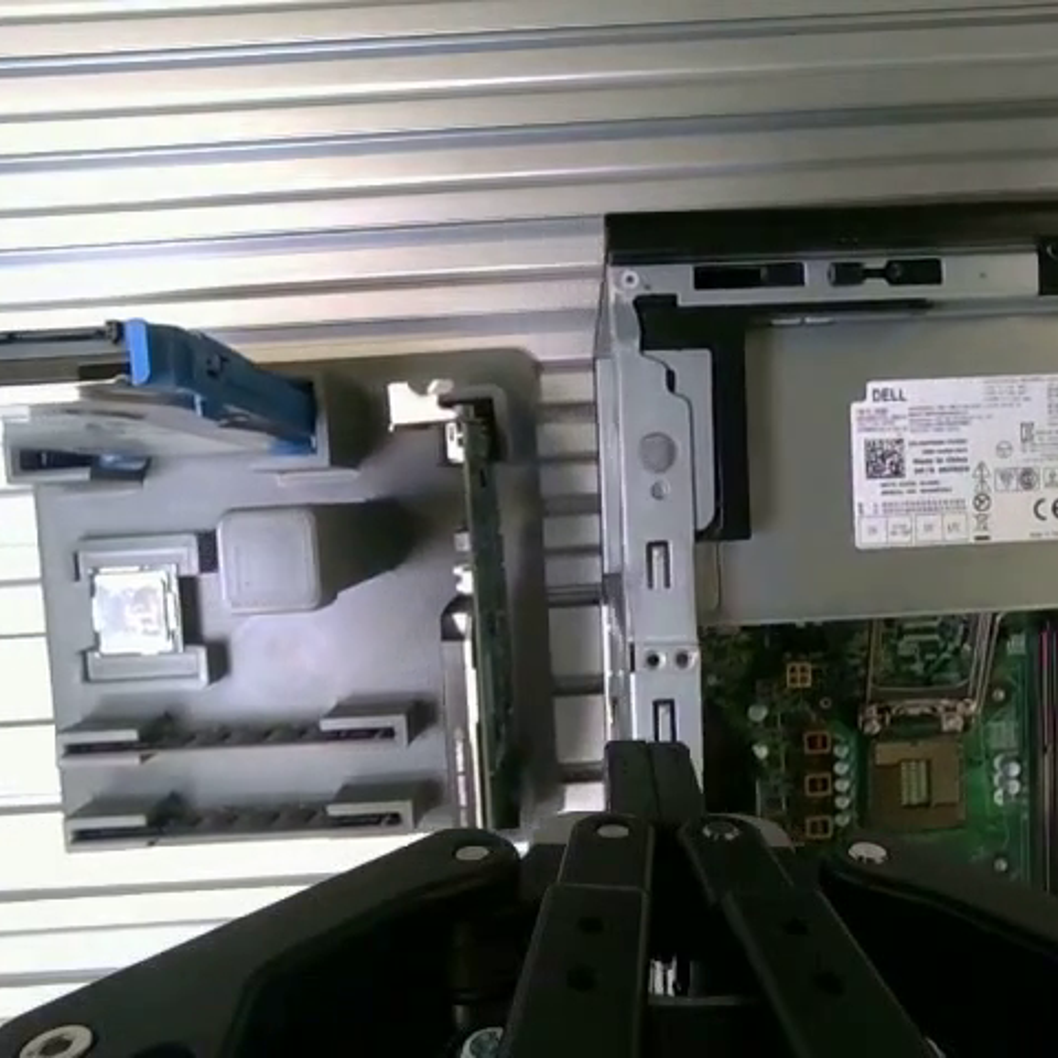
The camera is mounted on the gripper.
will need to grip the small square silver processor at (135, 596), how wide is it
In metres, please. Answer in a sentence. The real-world width of the small square silver processor at (135, 596) is close to 0.035 metres.
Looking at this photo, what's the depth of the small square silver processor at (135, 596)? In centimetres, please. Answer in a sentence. Along the camera's viewing axis, the small square silver processor at (135, 596) is 35.8 centimetres out.
